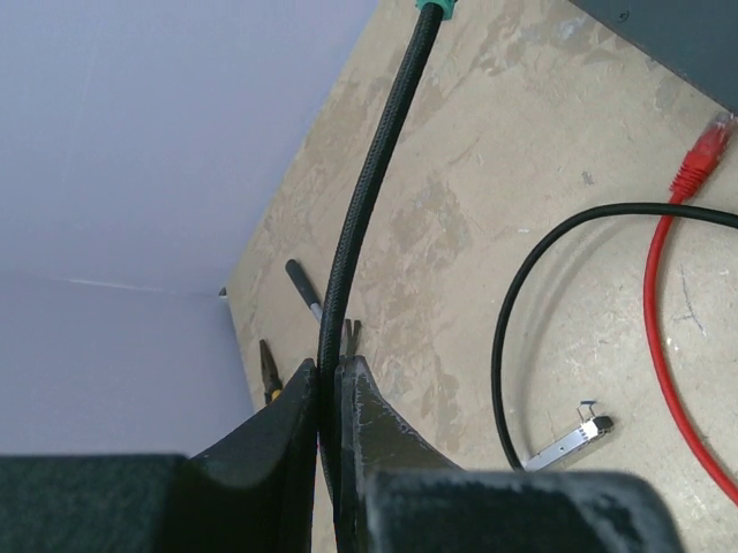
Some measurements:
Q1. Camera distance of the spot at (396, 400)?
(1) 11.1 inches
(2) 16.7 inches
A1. 2

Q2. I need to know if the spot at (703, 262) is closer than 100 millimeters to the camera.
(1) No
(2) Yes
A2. 1

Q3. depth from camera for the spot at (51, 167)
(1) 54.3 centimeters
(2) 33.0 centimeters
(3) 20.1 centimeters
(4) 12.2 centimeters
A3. 1

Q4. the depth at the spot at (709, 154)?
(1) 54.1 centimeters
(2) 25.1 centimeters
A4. 2

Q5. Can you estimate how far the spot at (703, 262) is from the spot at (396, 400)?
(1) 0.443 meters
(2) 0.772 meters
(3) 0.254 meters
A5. 3

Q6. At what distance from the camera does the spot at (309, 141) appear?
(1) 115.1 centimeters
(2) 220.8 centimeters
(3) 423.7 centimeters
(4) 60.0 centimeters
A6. 4

